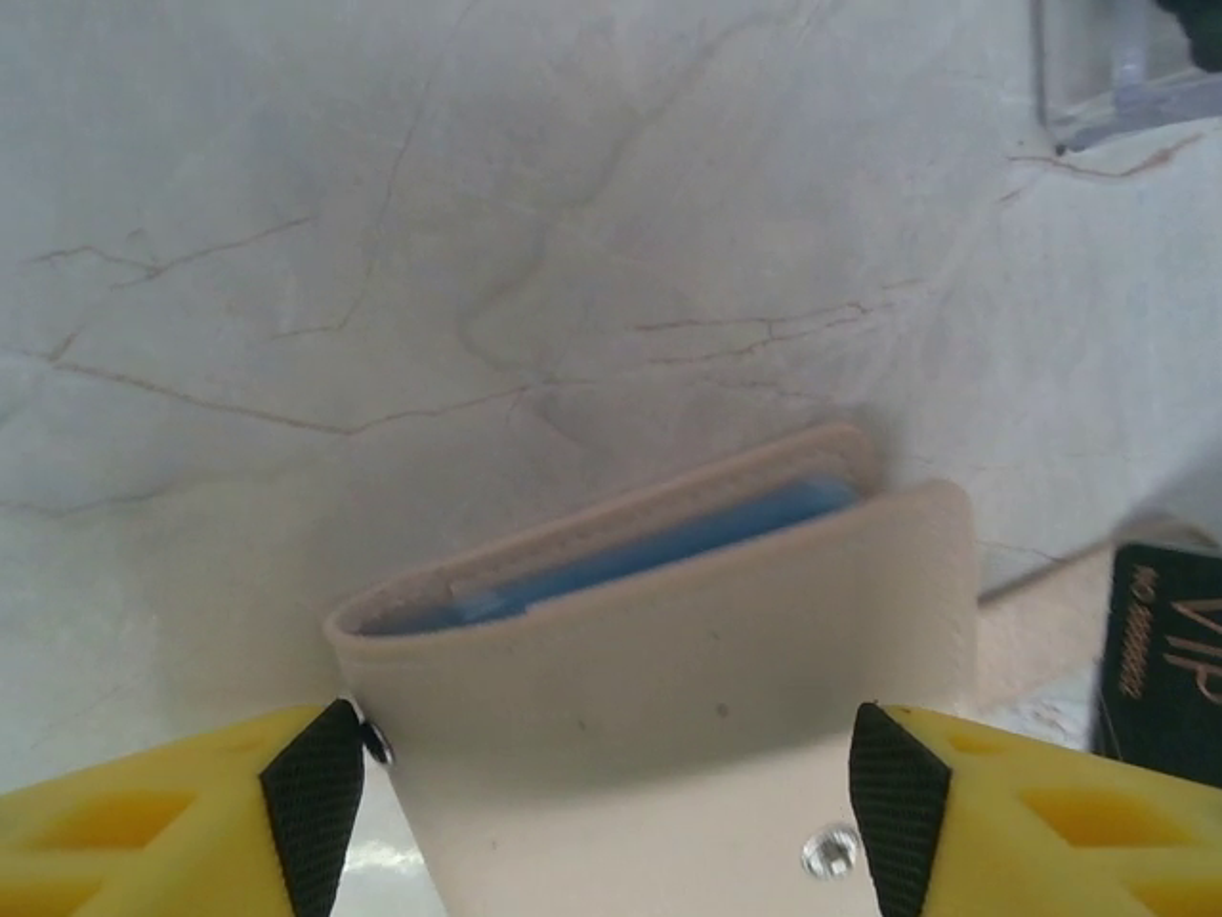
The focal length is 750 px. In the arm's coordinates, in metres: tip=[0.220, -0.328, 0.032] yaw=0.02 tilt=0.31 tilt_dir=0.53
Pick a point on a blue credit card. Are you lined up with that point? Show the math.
Blue credit card: at (650, 551)
Going straight down, the gripper lands at: (597, 724)
Error right in the image ~ 0.009 m
Error up in the image ~ 0.020 m
Image right, in the arm's axes = (cos(yaw), sin(yaw)) = (cos(0.02), sin(0.02)) = (1.000, 0.020)
Image up, in the arm's axes = (-sin(yaw), cos(yaw)) = (-0.020, 1.000)
Move = error right * image right + error up * image up = 0.009 * (1.000, 0.020) + 0.020 * (-0.020, 1.000) = (0.009, 0.020) m
New position = tip + move = (0.220, -0.328) + (0.009, 0.020) = (0.229, -0.308) m
Distance to move = sqrt(0.009**2 + 0.020**2) = 0.022 m
Lined up (within 0.02 m)? 0.022 >= 0.02, so no
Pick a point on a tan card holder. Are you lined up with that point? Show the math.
Tan card holder: at (669, 669)
Going straight down, the gripper lands at: (597, 724)
Error right in the image ~ 0.010 m
Error up in the image ~ 0.007 m
Image right, in the arm's axes = (cos(yaw), sin(yaw)) = (cos(0.02), sin(0.02)) = (1.000, 0.020)
Image up, in the arm's axes = (-sin(yaw), cos(yaw)) = (-0.020, 1.000)
Move = error right * image right + error up * image up = 0.010 * (1.000, 0.020) + 0.007 * (-0.020, 1.000) = (0.010, 0.007) m
New position = tip + move = (0.220, -0.328) + (0.010, 0.007) = (0.230, -0.321) m
Distance to move = sqrt(0.010**2 + 0.007**2) = 0.012 m
Lined up (within 0.02 m)? 0.012 < 0.02, so yes
